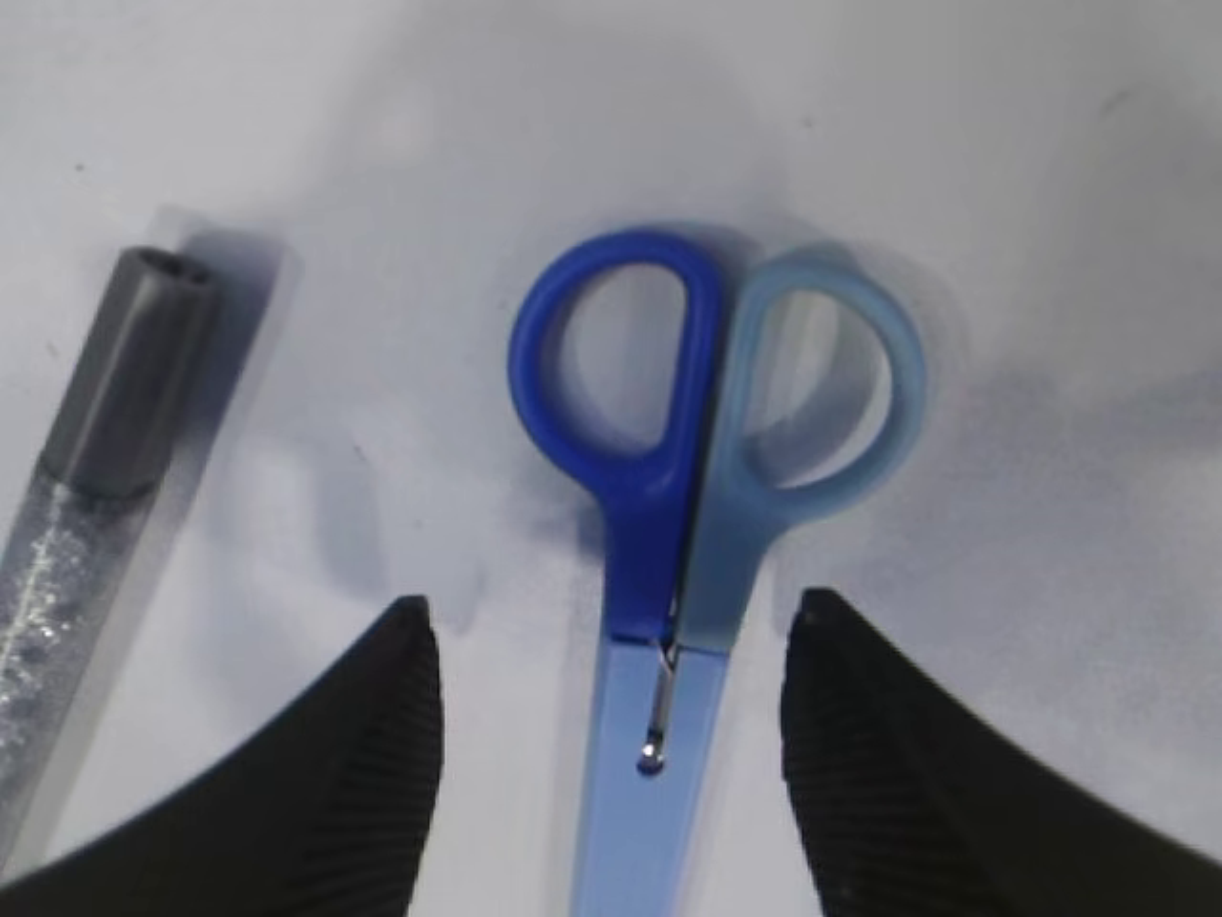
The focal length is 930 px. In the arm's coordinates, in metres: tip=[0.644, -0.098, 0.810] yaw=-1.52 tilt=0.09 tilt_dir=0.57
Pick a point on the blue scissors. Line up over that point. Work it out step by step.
Blue scissors: at (678, 575)
Spot straight below the gripper: (606, 596)
Gap right in the picture ≈ 0.010 m
Gap up in the picture ≈ 0.001 m
Picture right, in the arm's axes = (cos(yaw), sin(yaw)) = (cos(-1.52), sin(-1.52)) = (0.051, -0.999)
Picture up, in the arm's axes = (-sin(yaw), cos(yaw)) = (0.999, 0.051)
Move = gap right · picture right + gap up · picture up = 0.010 · (0.051, -0.999) + 0.001 · (0.999, 0.051) = (0.002, -0.010) m
Goal = tip + move = (0.644, -0.098) + (0.002, -0.010) = (0.646, -0.108) m
Length of the move = √(0.002² + (-0.010)²) = 0.010 m
Already lined up (within 0.02 m)? 0.010 < 0.02, so yes
